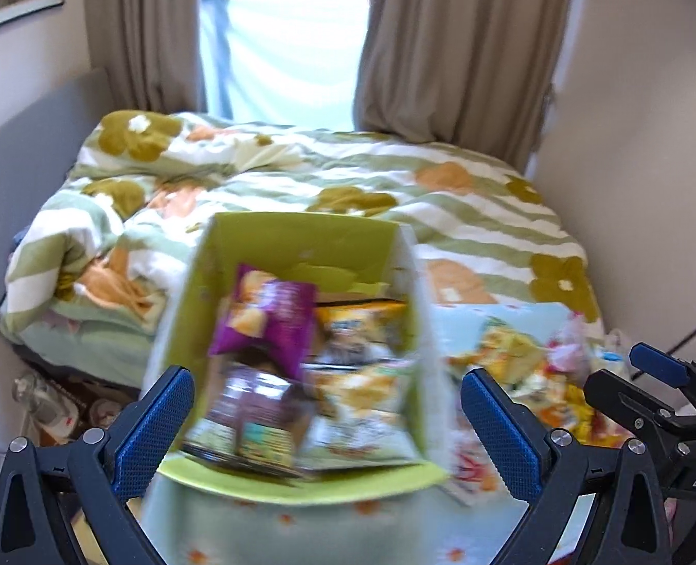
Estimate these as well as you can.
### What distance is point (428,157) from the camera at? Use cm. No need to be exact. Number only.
110

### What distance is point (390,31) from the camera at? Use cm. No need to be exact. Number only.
94

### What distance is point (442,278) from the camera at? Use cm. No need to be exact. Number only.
77

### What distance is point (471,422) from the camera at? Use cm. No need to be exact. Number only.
10

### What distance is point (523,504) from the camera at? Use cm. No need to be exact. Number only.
29

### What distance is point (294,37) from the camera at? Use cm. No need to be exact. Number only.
112

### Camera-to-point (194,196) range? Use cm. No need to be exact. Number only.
89

